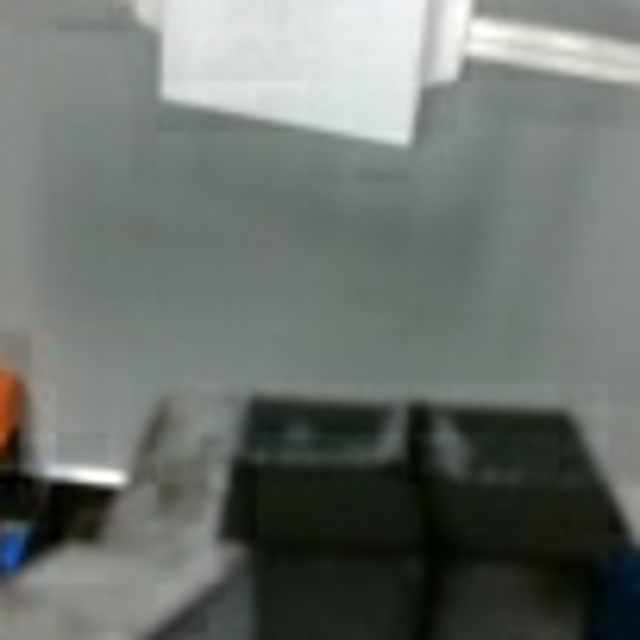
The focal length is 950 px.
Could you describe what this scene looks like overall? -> It is a blurry view of a plain grey surface, with a white, flat-sided object at the top edge. Two dark, box-like containers sit side by side along the bottom, next to a mottled grey shape. Small patches of orange and blue show at the left edge, and there is a dark blue patch in the bottom right corner.
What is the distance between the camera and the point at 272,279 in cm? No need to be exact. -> ~20 centimetres
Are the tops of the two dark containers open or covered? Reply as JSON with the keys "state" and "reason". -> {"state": "unclear", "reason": "The image is too blurry to tell whether the dark tops with pale glints are open hollows or shiny covers."}
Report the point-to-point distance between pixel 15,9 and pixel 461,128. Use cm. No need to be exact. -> ~9 centimetres
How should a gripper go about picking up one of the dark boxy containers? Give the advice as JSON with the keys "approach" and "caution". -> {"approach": "Get a clearer view first, then come down from above and grip a rim or opposite sides gently, keeping it level.", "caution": "The two containers sit close together, so avoid knocking the neighbouring one, and treat it as if it may hold something."}
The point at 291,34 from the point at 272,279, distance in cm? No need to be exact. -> ~6 centimetres
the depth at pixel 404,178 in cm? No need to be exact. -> ~19 centimetres
